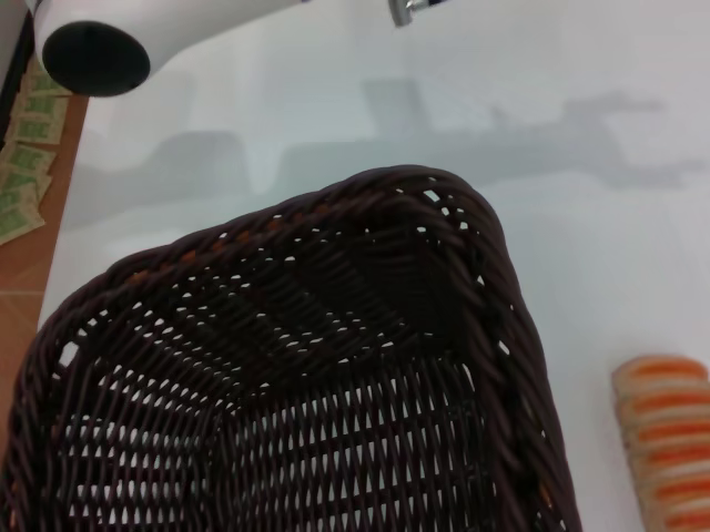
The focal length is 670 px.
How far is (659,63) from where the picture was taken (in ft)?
1.59

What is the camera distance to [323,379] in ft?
1.42

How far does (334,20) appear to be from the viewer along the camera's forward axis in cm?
55.0

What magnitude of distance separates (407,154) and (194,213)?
16.3 cm

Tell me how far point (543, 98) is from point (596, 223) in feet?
0.35

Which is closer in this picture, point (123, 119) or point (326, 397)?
point (326, 397)

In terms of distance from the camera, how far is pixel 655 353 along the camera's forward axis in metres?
0.41

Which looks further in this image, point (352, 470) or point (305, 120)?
point (305, 120)

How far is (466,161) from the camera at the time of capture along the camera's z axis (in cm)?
48.1

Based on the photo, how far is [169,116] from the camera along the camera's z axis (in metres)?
0.54

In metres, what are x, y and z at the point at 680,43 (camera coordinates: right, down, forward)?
(0.230, -0.162, 0.490)

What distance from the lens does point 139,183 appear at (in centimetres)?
51.4

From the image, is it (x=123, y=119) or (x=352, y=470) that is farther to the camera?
(x=123, y=119)

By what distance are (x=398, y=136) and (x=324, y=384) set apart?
0.19 meters

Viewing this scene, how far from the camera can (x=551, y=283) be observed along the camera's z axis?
1.430 feet

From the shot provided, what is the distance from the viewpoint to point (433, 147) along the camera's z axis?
1.607 ft

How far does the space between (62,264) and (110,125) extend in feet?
0.40

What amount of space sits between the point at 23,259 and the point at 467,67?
1372mm

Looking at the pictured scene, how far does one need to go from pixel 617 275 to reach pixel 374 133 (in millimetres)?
200

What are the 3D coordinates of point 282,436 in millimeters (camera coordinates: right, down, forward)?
(-50, 106, 422)

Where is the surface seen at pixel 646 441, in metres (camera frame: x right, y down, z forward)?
(0.158, 0.097, 0.378)
